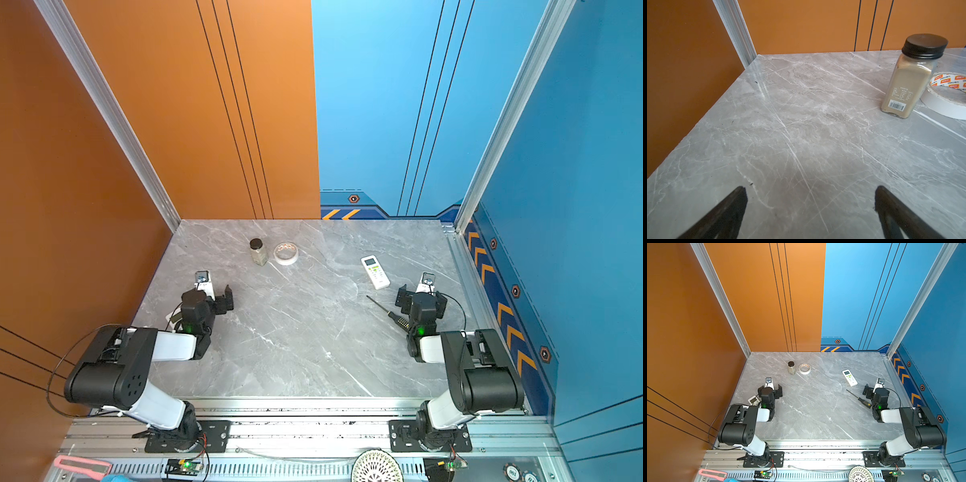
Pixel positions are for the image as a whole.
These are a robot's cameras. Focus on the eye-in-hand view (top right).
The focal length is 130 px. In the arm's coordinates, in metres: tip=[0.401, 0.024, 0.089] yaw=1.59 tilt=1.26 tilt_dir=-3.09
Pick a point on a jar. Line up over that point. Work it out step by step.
Jar: at (912, 79)
Going straight down, the gripper lands at: (816, 218)
Gap right in the picture ~ 0.135 m
Gap up in the picture ~ 0.125 m
Picture right, in the arm's axes = (cos(yaw), sin(yaw)) = (cos(1.59), sin(1.59)) = (-0.019, 1.000)
Picture up, in the arm's axes = (-sin(yaw), cos(yaw)) = (-1.000, -0.019)
Move = gap right * picture right + gap up * picture up = 0.135 * (-0.019, 1.000) + 0.125 * (-1.000, -0.019) = (-0.128, 0.133) m
Target = tip + move = (0.401, 0.024) + (-0.128, 0.133) = (0.273, 0.157) m
Length of the move = sqrt((-0.128)**2 + 0.133**2) = 0.185 m
Lined up before moving (within 0.02 m)? 0.185 >= 0.02, so no
